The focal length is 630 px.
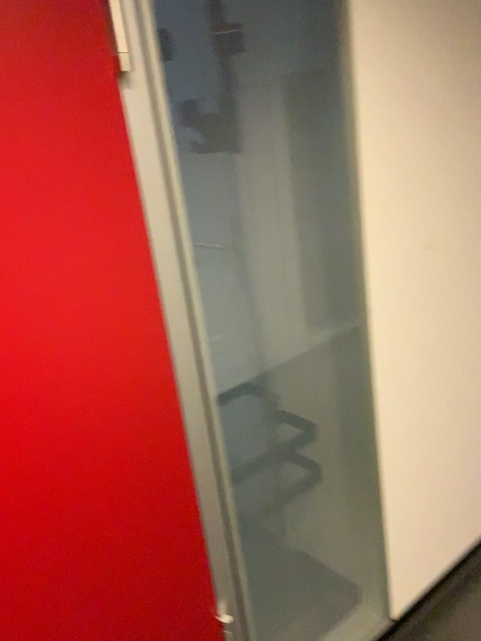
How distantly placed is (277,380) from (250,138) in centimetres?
60

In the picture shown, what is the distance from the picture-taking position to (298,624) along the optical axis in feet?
4.88

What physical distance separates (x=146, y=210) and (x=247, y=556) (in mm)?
784

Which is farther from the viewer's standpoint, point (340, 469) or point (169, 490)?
point (340, 469)

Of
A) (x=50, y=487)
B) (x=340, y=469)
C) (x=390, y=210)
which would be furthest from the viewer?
(x=340, y=469)

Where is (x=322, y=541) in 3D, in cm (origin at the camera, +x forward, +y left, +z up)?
(154, -20, -54)

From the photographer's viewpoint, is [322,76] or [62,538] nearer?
[62,538]

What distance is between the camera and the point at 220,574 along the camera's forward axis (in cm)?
128

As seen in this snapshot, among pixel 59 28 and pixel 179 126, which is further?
pixel 179 126

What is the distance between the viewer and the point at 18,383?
2.98ft

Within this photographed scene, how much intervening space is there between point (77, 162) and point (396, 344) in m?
0.94

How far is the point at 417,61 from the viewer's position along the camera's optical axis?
4.66 ft

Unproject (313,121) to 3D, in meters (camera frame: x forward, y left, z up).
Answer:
(1.33, -0.15, 0.42)

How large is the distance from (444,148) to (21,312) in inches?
44.0

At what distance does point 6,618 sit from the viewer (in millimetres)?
954

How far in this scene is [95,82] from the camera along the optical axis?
0.91 metres

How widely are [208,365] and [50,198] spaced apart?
1.06 meters

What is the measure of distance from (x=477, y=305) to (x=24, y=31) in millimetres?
1393

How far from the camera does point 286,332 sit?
1700mm

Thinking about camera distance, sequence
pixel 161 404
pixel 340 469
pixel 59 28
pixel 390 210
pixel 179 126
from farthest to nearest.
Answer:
1. pixel 179 126
2. pixel 340 469
3. pixel 390 210
4. pixel 161 404
5. pixel 59 28

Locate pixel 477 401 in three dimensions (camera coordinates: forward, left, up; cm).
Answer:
(190, -71, -24)

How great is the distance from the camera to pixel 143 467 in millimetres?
1068

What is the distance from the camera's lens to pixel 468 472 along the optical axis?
1942 mm
